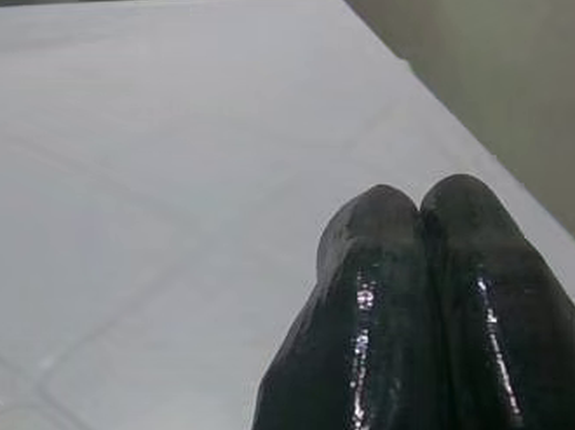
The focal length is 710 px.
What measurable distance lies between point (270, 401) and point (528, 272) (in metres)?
0.03

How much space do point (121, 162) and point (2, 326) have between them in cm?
15.6

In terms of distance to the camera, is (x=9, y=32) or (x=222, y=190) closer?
(x=222, y=190)

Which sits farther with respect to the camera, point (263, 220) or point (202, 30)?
point (202, 30)

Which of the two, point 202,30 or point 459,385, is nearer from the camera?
point 459,385

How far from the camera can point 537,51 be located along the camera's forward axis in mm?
793

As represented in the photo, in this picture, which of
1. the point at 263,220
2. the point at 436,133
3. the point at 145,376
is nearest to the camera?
the point at 145,376

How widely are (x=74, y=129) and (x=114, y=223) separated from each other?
14.1 cm

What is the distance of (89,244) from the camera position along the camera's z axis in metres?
0.34

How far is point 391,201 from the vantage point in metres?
0.10

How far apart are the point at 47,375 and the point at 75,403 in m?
0.02

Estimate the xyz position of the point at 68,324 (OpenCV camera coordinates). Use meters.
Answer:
(-0.084, 0.042, 0.288)

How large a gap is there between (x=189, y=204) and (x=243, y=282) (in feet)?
0.27

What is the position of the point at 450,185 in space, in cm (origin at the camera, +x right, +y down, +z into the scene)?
(2.2, -0.4, 9.7)

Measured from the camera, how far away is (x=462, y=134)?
1.439 ft

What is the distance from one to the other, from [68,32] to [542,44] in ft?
1.78

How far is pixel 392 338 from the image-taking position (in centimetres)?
6.6

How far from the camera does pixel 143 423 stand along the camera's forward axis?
0.24 m

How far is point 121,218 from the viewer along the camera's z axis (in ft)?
1.19

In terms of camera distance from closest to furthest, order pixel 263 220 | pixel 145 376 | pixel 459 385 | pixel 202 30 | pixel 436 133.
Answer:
pixel 459 385, pixel 145 376, pixel 263 220, pixel 436 133, pixel 202 30

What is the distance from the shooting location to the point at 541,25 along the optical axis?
30.71 inches

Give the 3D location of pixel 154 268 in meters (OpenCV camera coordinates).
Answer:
(-0.058, 0.023, 0.320)

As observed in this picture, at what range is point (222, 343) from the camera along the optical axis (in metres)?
0.27
